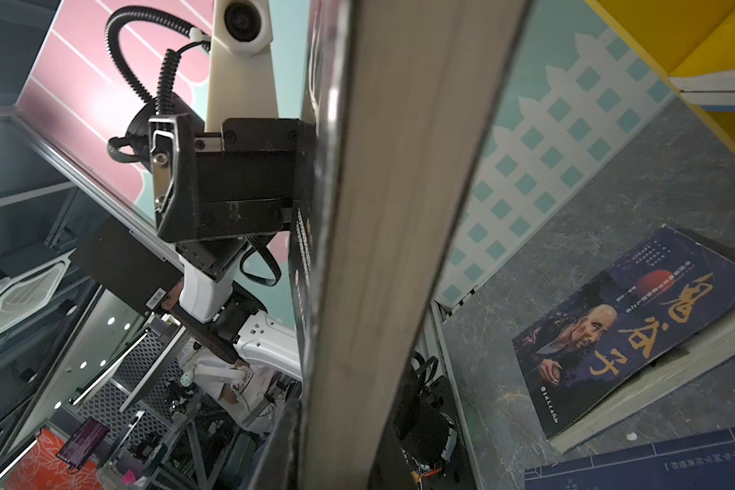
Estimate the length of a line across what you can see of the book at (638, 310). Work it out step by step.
Real size ≈ 14.0 cm
Edges: (612, 264), (680, 384)
Size in pixels = sqrt((680 - 612)^2 + (384 - 264)^2) = 138 px
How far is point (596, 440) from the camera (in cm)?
32.2
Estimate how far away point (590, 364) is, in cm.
35.3
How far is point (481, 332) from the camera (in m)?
0.558
